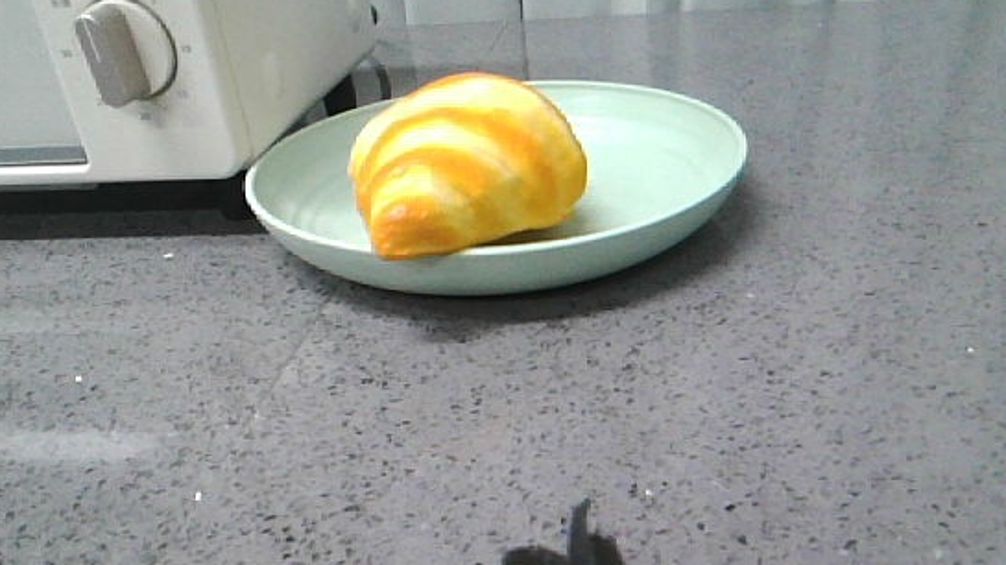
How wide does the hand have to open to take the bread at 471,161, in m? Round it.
Approx. 0.08 m
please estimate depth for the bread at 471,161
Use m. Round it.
Approx. 0.28 m
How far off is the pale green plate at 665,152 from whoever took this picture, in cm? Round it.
Approx. 40 cm
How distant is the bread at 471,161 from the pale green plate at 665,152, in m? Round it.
Approx. 0.14 m
